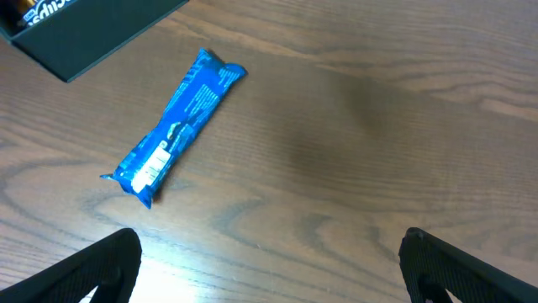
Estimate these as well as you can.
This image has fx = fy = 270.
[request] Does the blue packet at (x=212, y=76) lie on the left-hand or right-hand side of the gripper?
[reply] Left.
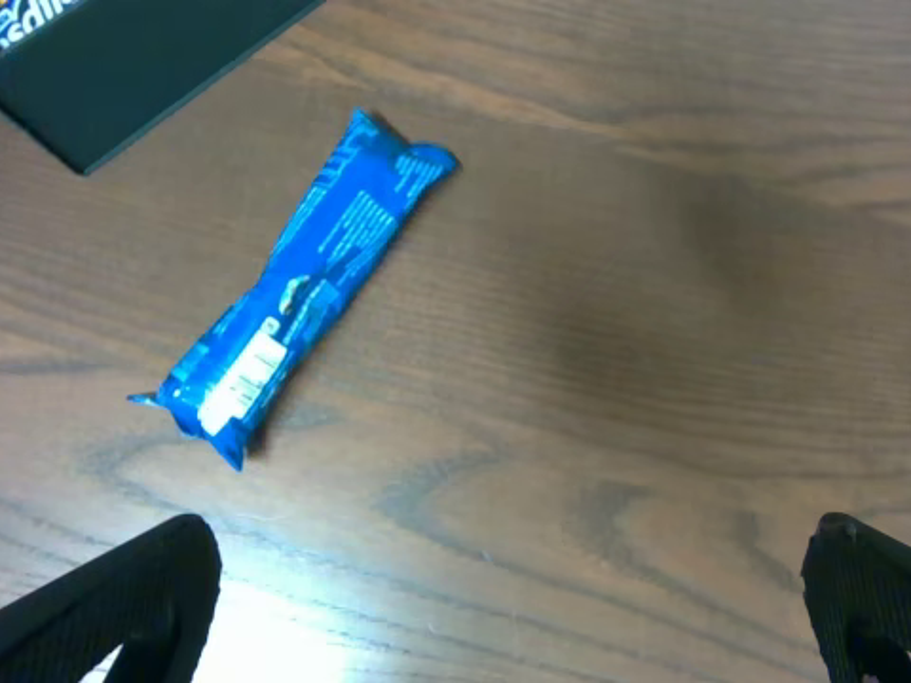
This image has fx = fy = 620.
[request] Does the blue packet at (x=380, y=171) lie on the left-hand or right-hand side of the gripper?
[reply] Left.
